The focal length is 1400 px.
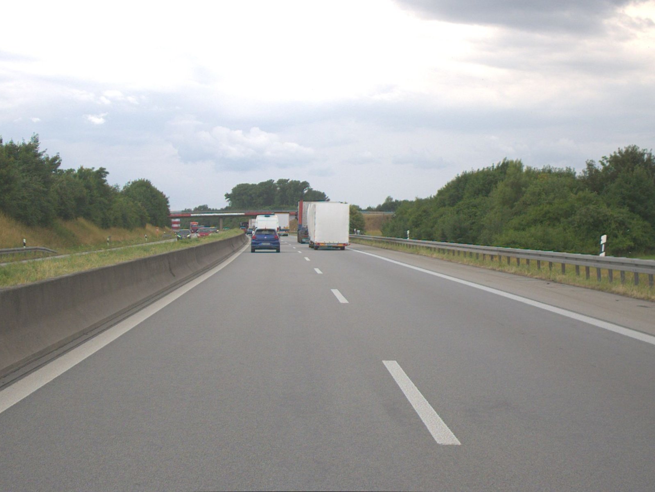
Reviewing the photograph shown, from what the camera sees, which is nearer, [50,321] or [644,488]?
[644,488]

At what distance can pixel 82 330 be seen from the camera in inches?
720

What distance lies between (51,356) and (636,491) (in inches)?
364

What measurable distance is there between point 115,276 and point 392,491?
15.8 m

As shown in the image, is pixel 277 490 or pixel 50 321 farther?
pixel 50 321

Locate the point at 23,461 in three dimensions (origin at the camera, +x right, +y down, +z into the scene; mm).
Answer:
(-1959, 1374, 9006)

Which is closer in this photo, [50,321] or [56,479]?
[56,479]

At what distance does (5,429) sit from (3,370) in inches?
125

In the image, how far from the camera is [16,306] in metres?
15.1

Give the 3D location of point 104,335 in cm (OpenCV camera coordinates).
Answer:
(-306, 122, 1915)

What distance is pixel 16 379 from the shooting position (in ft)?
45.1

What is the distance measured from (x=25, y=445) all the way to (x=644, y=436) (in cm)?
445

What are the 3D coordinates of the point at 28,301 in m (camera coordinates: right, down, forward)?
(-3.38, 0.62, 15.78)

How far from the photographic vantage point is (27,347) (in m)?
15.2

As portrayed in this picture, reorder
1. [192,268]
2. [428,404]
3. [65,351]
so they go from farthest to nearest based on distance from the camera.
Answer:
[192,268] → [65,351] → [428,404]

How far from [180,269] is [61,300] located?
18.1 metres

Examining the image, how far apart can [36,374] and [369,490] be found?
6.78 metres

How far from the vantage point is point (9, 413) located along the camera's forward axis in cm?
1133

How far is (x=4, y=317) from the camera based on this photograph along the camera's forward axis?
568 inches

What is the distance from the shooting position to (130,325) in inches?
825

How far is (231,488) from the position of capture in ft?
26.7

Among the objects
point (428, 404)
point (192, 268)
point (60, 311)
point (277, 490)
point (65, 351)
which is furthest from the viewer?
point (192, 268)

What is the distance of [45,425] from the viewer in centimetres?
1072
